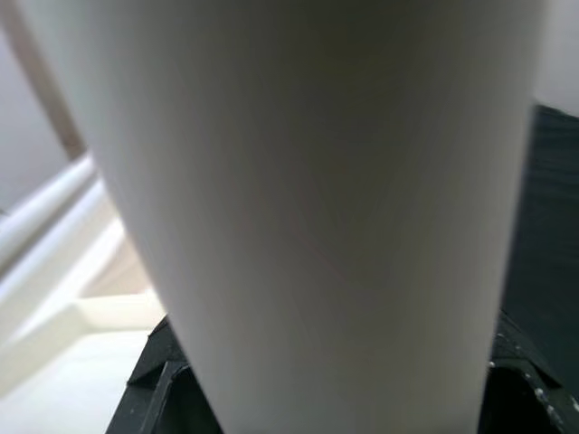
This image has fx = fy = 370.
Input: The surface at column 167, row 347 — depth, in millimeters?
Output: 67 mm
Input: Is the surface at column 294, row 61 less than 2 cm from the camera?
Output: no
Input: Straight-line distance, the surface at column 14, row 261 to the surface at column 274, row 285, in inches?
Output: 15.0 in
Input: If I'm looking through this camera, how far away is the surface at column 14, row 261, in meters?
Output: 0.335 m
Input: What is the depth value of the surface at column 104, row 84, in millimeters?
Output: 42 mm
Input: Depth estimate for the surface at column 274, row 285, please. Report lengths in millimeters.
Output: 50 mm
